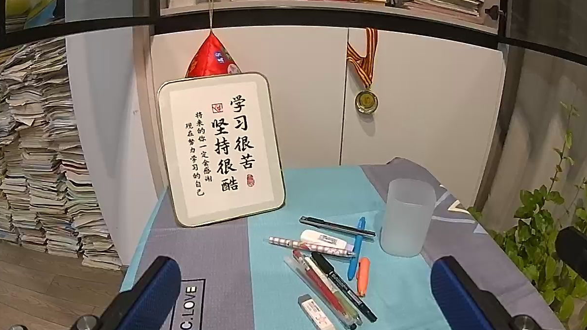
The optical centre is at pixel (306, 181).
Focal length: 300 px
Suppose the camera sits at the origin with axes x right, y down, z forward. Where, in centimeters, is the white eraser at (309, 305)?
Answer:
(-0.1, 15.4, 32.7)
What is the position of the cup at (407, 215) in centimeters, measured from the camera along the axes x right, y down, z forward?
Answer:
(12.8, 5.5, 38.0)
